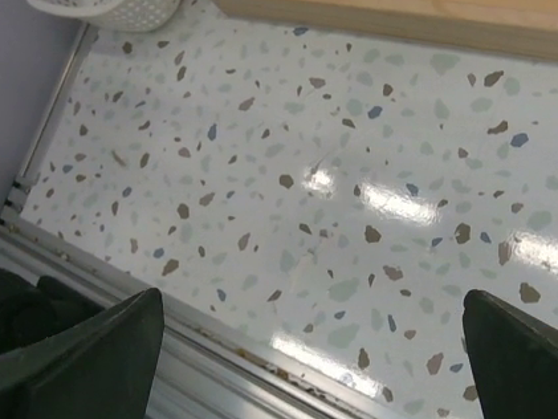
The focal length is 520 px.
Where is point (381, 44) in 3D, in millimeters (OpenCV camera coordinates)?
(108, -174, 554)

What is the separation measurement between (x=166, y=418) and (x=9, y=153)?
19.21 inches

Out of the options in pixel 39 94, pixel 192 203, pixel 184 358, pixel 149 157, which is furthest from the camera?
pixel 39 94

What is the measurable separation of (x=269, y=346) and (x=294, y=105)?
263 millimetres

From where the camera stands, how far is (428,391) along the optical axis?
446mm

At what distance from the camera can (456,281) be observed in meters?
0.46

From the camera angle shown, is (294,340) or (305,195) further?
(305,195)

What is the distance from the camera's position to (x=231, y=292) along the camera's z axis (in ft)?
1.86

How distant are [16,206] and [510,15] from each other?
70.0 cm

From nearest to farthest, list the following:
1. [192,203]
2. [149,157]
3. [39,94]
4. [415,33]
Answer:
1. [415,33]
2. [192,203]
3. [149,157]
4. [39,94]

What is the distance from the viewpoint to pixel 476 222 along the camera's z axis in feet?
1.52

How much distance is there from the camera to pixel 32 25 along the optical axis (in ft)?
2.59

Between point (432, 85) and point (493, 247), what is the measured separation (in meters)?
0.17

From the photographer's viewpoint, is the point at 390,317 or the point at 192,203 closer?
the point at 390,317

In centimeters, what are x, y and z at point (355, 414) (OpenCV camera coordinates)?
(7.2, 19.1, 47.2)

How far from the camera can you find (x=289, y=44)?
2.005ft

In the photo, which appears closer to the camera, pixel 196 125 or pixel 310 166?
pixel 310 166

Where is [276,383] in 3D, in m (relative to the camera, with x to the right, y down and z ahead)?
(-0.002, 0.175, 0.516)

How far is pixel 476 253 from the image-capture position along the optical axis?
1.497 ft

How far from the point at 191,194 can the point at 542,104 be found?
0.39 meters

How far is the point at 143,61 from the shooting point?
2.354 ft

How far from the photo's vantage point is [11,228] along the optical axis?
78.1 centimetres

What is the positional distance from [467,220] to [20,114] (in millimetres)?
670
